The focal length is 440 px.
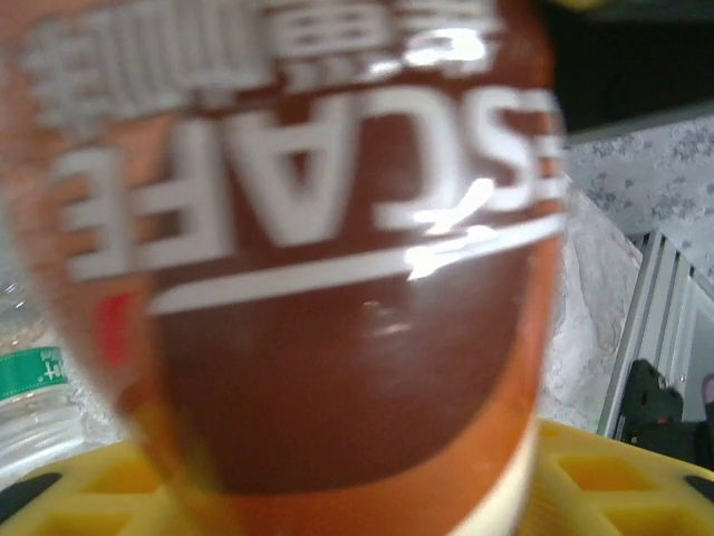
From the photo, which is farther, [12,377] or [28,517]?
[12,377]

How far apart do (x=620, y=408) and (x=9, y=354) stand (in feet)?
1.554

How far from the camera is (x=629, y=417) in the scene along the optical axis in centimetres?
41.2

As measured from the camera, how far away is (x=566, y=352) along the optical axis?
41.7 centimetres

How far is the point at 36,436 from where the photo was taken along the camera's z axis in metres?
0.186

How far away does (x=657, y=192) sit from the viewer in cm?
54.3

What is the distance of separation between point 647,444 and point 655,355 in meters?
0.134

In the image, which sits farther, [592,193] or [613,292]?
[592,193]

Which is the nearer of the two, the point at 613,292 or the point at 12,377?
the point at 12,377

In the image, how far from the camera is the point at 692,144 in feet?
1.599

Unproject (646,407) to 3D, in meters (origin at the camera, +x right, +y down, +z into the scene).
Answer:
(0.278, 0.135, 0.424)

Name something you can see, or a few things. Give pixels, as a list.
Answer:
- brown bottle (335, 335)

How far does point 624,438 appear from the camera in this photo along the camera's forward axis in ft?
1.308

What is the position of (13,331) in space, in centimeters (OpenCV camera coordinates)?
(-15.7, 2.8, 19.5)

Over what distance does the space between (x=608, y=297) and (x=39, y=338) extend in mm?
506

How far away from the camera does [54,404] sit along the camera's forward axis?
19.6 centimetres

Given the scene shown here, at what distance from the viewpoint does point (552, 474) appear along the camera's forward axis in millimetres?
63

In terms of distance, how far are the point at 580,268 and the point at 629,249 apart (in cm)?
11.1
